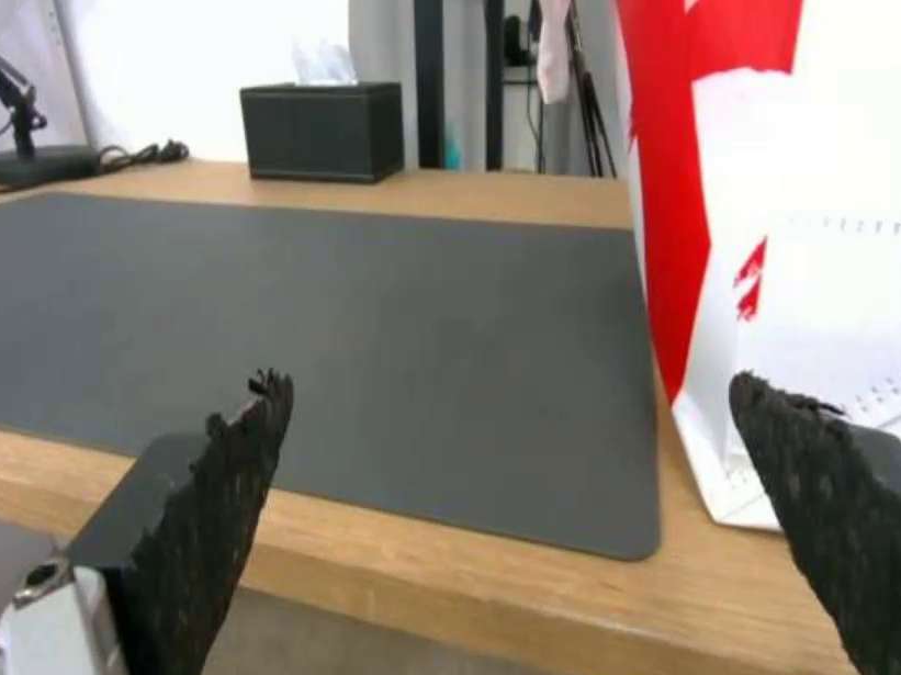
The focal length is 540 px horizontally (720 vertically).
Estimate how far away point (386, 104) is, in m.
0.777
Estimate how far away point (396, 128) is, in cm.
81.7
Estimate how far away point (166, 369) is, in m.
0.356
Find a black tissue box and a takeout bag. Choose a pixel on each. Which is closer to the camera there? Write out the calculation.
Black tissue box: pixel (305, 132), depth ≈ 75.6 cm
Takeout bag: pixel (810, 137), depth ≈ 19.7 cm
Compare the depths: 19.7 < 75.6
Closer to the camera: takeout bag
